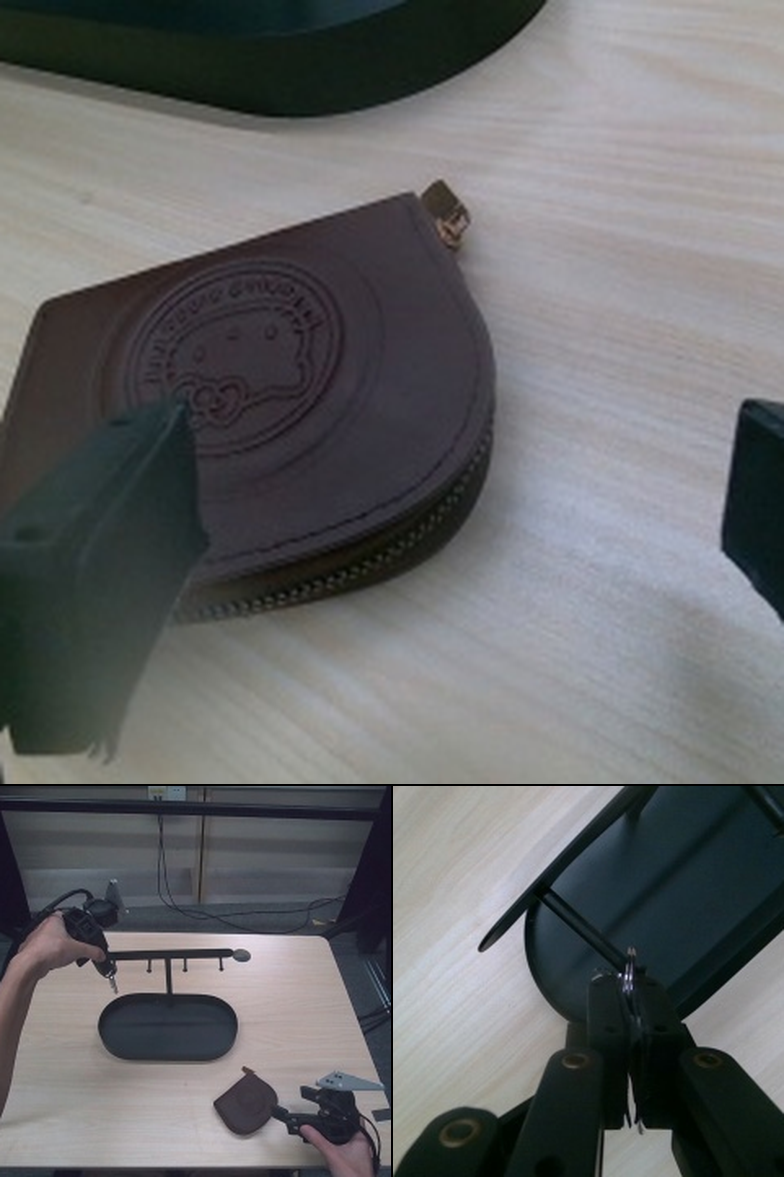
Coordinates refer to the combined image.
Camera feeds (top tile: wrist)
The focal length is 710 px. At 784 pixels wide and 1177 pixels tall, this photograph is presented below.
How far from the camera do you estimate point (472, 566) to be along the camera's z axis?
0.470ft

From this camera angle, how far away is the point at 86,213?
234 mm

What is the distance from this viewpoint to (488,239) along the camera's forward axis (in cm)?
18.6

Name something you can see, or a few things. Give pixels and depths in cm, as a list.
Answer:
- pouch [263, 406]: 14.3 cm

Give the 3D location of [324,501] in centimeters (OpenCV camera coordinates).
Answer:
(-1.2, 2.0, 12.9)

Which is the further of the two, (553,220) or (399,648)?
(553,220)

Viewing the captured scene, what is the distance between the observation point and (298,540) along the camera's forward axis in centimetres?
12.6

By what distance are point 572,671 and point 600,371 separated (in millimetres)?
65

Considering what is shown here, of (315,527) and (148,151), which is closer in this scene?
(315,527)

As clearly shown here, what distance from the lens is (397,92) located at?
0.22 m

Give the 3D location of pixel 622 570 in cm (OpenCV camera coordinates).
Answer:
(4.4, 3.4, 13.6)

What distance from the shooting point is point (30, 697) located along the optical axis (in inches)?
2.58

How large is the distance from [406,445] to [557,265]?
0.236ft

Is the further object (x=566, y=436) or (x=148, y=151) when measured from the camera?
(x=148, y=151)

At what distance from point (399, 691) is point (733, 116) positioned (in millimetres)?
167

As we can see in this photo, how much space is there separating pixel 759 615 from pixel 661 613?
0.02 m

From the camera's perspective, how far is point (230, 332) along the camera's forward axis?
0.508 ft

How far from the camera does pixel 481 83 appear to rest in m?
0.22
